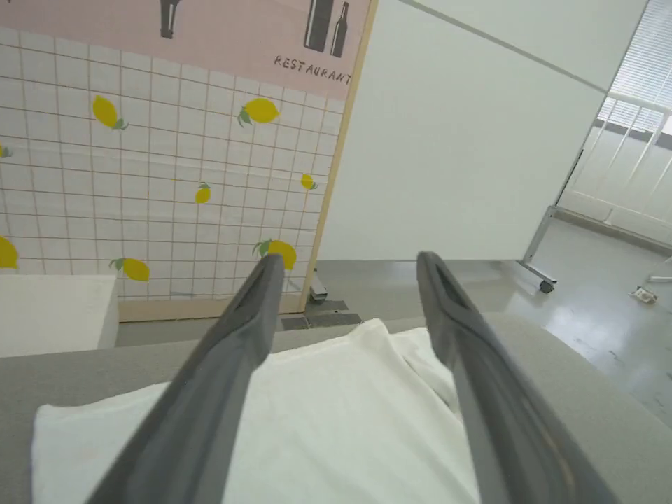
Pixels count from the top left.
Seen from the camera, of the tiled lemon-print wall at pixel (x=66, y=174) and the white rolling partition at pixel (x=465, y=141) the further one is the white rolling partition.
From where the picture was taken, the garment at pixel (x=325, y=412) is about 337 millimeters away.
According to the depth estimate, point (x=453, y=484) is 299 millimeters from the camera.
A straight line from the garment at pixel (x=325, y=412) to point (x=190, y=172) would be 596 millimeters long.
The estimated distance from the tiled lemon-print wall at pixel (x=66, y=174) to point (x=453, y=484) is 795 millimeters.
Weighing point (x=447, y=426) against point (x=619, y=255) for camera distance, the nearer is point (x=447, y=426).
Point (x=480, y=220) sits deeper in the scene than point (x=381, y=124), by 379 millimeters.
